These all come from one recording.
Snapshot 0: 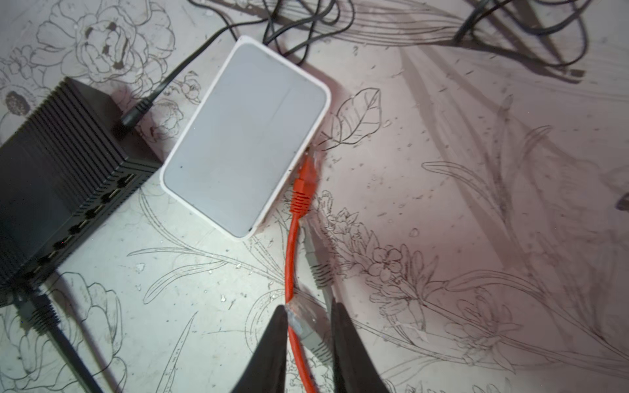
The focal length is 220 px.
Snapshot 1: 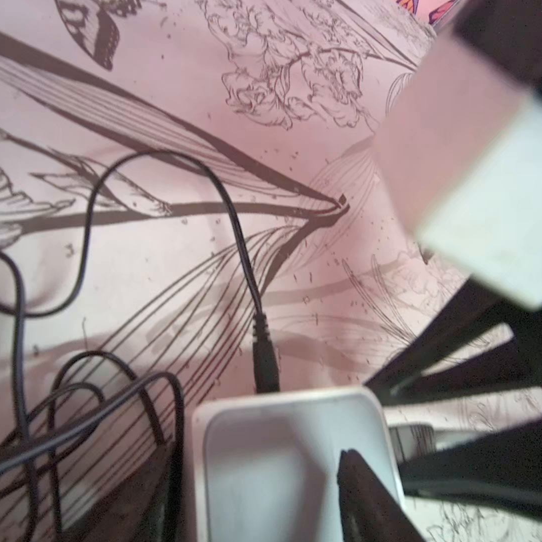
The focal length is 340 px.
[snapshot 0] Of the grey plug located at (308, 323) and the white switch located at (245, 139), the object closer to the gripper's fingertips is the grey plug.
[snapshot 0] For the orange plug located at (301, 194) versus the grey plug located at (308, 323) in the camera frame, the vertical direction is up.
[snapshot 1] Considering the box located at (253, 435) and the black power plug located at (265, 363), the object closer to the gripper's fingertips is the box.
